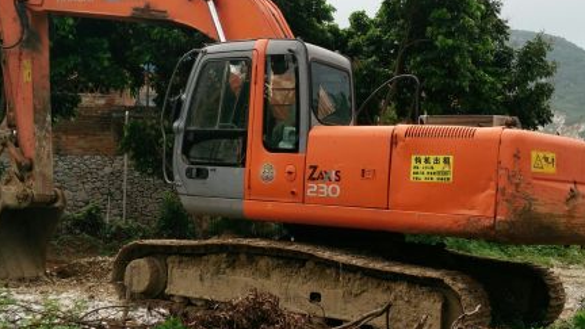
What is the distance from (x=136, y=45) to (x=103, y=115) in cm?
411

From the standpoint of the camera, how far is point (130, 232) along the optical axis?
1611 centimetres

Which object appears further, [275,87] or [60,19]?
[60,19]

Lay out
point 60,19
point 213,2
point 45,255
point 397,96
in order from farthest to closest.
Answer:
1. point 397,96
2. point 60,19
3. point 45,255
4. point 213,2

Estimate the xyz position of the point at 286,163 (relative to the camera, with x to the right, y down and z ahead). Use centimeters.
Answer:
(-5, -1, 711)

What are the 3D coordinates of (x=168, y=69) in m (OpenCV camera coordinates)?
(-2.24, -1.72, 15.24)

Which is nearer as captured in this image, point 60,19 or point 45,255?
point 45,255

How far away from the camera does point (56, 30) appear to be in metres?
14.0

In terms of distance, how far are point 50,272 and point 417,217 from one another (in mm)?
5983

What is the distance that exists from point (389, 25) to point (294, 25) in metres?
2.06

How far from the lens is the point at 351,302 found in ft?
22.6

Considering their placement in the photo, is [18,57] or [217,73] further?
[18,57]

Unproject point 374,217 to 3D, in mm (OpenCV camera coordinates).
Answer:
(660, 425, 6632)

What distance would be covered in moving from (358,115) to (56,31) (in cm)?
772

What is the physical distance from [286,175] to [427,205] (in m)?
1.33

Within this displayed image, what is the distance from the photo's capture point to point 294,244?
731 centimetres

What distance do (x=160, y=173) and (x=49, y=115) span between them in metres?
6.33

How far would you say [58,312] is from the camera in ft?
21.0

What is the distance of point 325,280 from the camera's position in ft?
23.2

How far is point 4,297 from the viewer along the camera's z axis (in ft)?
23.8

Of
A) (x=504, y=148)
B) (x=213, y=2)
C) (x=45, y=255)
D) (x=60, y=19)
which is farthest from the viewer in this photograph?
(x=60, y=19)

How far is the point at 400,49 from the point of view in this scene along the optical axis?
1641 cm

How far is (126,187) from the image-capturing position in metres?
17.9
